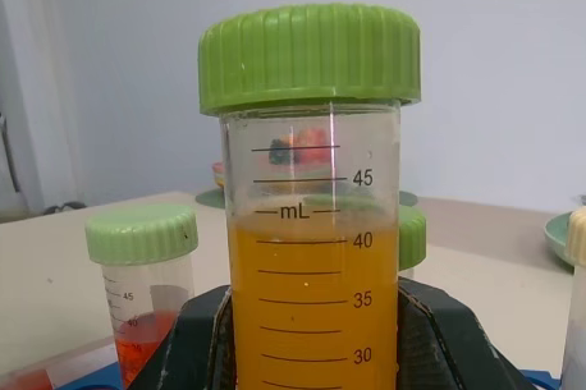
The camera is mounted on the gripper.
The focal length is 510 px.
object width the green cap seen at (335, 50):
1.3 centimetres
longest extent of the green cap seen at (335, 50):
3.4 centimetres
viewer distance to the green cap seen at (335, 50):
6.9 centimetres
